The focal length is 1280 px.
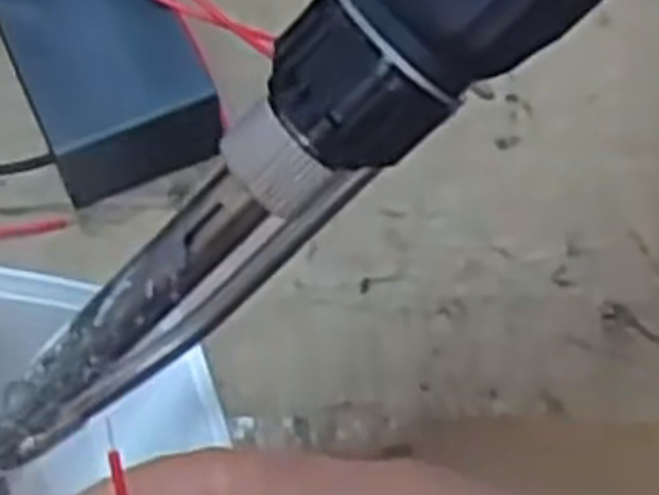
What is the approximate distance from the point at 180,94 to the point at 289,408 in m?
0.054

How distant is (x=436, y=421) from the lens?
0.649 ft

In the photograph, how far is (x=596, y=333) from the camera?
20.5 cm

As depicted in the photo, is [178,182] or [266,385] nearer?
[266,385]

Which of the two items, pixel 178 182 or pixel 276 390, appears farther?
pixel 178 182

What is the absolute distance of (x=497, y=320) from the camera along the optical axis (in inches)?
8.13

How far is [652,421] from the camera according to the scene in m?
0.199

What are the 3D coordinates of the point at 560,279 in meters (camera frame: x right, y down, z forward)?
(0.037, 0.005, 0.210)

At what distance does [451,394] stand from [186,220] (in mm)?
68

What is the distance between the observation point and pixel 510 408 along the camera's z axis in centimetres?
20.0

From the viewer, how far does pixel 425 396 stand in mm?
200

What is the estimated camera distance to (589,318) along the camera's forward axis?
0.678 ft

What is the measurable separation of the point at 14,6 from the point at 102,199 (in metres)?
0.038

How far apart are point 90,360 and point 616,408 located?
86 millimetres

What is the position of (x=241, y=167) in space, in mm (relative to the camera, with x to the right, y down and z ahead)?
(-10, -9, 141)

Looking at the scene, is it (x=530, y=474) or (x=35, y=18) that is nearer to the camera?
(x=530, y=474)

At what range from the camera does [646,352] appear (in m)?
0.204

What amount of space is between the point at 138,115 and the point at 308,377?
0.050 m

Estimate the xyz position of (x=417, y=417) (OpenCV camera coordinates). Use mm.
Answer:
(13, 26, 198)

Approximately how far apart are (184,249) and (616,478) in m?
0.082

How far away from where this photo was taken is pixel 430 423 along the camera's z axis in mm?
198
